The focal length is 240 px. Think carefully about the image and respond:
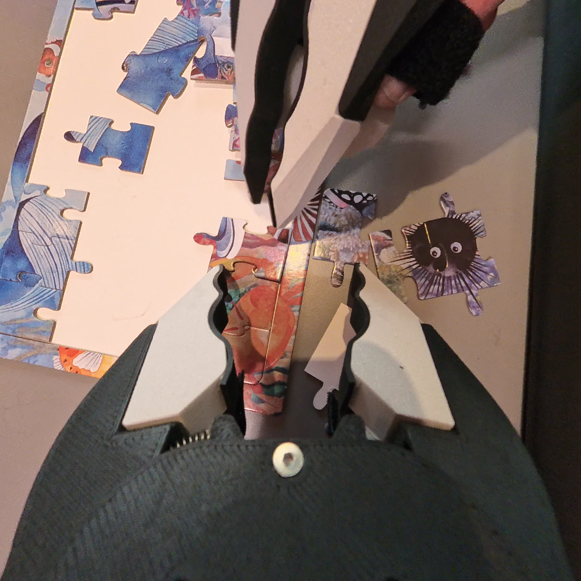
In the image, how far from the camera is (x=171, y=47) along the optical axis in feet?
0.56

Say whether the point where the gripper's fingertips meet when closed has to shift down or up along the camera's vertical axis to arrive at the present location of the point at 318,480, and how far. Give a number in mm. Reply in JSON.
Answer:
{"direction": "down", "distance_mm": 52}

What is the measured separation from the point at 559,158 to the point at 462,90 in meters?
0.07

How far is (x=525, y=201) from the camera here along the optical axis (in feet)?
0.49

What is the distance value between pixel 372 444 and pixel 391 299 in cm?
6.3

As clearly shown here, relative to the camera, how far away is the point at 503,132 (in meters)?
0.15

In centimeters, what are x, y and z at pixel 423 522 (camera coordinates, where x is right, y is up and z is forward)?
(2.3, -3.9, 4.1)

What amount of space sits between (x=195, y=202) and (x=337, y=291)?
110 millimetres

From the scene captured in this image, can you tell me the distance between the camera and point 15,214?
0.17m

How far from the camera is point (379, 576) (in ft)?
0.12

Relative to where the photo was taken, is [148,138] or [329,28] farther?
[148,138]

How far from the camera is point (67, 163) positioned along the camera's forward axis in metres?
0.17

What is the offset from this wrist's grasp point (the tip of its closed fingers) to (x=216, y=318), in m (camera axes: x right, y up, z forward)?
(-0.029, -0.026, -0.055)

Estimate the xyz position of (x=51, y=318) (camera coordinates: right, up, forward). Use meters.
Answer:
(-0.157, -0.018, 0.160)

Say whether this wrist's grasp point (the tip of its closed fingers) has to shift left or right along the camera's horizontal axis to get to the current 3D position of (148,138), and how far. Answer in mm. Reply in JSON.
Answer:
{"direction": "left", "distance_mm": 98}

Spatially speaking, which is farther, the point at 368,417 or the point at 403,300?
the point at 403,300

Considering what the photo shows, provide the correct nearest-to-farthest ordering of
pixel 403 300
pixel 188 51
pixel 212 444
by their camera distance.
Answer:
pixel 212 444 → pixel 403 300 → pixel 188 51

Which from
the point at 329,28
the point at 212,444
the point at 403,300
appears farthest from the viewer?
the point at 403,300

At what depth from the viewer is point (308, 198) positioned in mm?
119

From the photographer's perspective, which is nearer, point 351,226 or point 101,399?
point 101,399

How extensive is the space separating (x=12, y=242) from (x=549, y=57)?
1.214ft

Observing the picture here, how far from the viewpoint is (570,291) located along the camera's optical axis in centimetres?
12.9

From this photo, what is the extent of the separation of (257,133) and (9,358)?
21.0 cm

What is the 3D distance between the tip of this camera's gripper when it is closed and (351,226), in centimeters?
4.6

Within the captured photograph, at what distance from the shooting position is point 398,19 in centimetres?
6.3

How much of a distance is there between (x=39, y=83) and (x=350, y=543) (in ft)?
0.99

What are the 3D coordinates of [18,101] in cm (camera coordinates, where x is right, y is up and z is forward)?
(-19.6, 13.6, 17.6)
